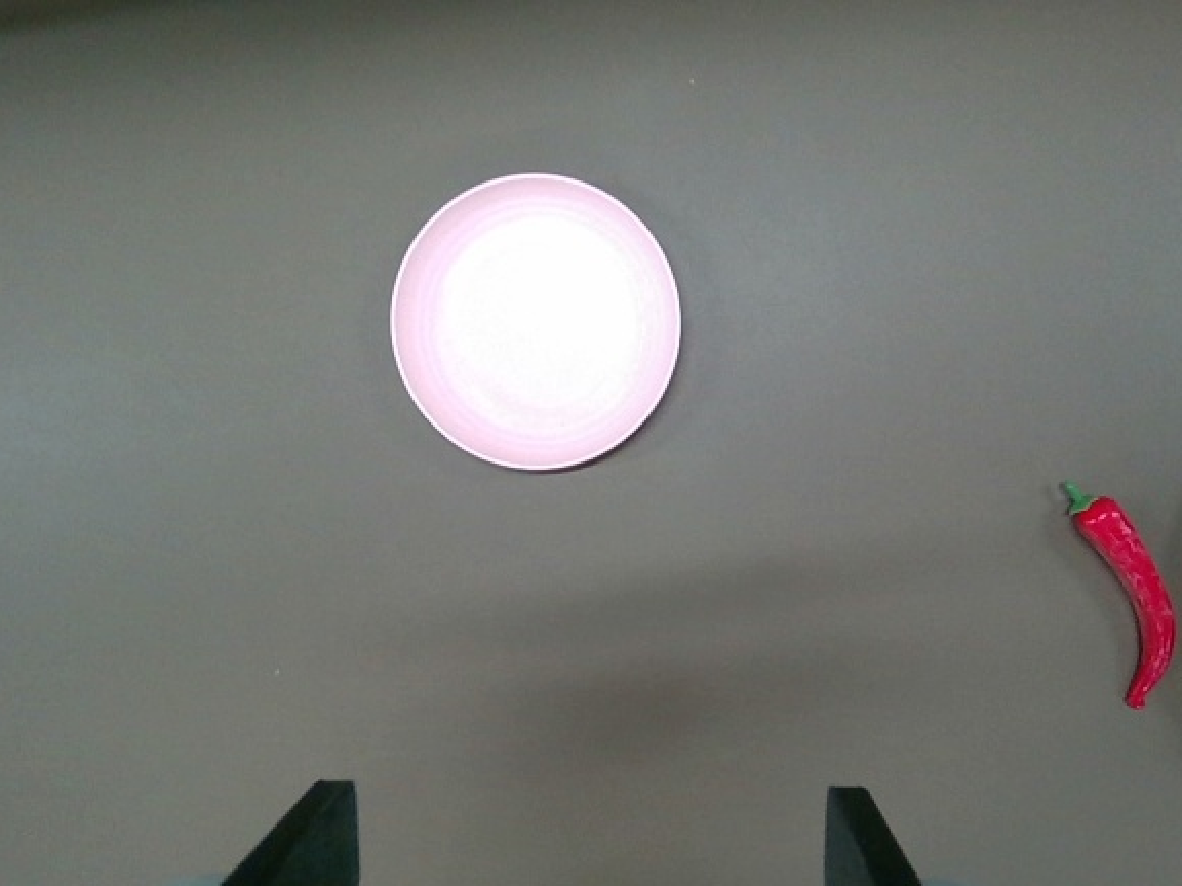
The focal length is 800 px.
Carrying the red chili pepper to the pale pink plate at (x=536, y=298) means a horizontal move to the left in the frame.
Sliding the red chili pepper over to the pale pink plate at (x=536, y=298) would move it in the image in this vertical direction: up.
